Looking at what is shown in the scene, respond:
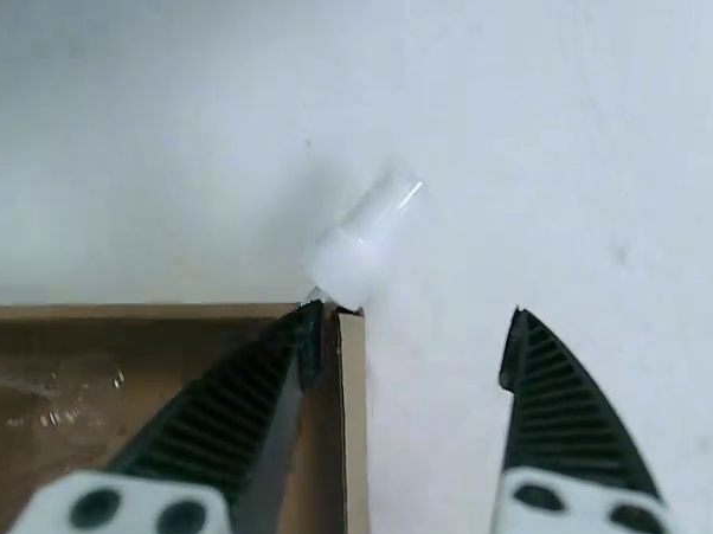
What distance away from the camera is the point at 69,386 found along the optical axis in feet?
0.775

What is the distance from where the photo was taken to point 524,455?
86mm

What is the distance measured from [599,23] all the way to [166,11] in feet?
0.671

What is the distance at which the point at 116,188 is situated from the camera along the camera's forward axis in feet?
0.847

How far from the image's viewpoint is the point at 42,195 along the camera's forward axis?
26.5 cm

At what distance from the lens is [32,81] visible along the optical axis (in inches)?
11.01

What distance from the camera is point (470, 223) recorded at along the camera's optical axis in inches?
8.77

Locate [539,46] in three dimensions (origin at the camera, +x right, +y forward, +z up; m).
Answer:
(0.079, 0.231, 0.095)

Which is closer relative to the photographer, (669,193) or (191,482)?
(191,482)

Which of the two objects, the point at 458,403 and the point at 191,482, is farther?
the point at 458,403

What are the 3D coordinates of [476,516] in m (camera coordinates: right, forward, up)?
(0.045, 0.202, -0.094)

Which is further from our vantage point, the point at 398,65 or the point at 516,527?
the point at 398,65

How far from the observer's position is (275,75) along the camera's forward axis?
251 millimetres

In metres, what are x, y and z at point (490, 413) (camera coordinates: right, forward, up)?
(0.052, 0.208, -0.057)

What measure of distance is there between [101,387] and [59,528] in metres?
0.181

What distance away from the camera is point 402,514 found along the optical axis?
207mm

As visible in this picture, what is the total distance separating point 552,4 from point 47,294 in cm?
26.4

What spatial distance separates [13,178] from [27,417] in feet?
0.391

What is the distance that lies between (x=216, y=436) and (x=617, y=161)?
0.636ft

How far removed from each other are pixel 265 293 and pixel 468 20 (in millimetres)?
151

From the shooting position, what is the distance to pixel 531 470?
0.268ft
